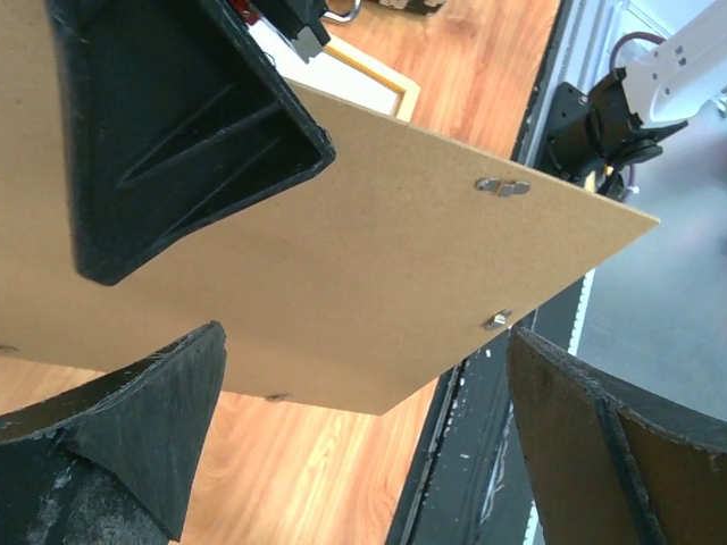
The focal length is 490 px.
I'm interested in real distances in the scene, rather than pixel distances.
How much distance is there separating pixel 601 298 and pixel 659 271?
111mm

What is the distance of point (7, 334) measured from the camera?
32.0 cm

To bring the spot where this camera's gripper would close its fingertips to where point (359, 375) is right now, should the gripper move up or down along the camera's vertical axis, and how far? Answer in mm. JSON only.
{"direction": "down", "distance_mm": 59}

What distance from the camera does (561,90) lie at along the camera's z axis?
2.024 ft

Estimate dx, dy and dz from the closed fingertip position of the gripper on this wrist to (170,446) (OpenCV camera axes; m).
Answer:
(-0.042, 0.019, -0.042)

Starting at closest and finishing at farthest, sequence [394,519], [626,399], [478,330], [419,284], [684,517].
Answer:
1. [684,517]
2. [626,399]
3. [419,284]
4. [478,330]
5. [394,519]

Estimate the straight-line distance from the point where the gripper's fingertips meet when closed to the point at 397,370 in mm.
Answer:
221

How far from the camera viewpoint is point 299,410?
425 millimetres

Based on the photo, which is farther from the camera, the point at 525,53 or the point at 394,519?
the point at 525,53

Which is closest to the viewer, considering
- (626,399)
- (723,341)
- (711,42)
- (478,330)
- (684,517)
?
(684,517)

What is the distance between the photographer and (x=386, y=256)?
23.4 centimetres

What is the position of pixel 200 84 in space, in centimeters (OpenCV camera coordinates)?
(-3.6, -4.2, 10.9)

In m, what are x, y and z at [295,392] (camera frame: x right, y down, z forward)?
(-0.056, 0.099, 0.404)

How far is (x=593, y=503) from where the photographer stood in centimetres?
9.1

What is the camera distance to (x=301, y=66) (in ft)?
1.580

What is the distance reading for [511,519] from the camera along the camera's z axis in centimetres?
47.5

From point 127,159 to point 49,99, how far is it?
70 mm

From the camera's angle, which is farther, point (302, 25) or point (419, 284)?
point (419, 284)

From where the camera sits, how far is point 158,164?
0.117 meters

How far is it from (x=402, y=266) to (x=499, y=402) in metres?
0.316

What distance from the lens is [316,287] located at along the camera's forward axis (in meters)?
0.258

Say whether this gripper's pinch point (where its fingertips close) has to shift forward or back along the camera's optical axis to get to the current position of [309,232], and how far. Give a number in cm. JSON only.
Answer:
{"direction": "forward", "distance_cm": 6.8}

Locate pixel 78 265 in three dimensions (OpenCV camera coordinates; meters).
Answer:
(-0.075, -0.002, 0.130)

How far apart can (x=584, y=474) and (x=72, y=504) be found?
89mm

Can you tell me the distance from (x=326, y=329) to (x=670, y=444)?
0.244 metres

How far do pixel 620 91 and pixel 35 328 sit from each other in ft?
1.718
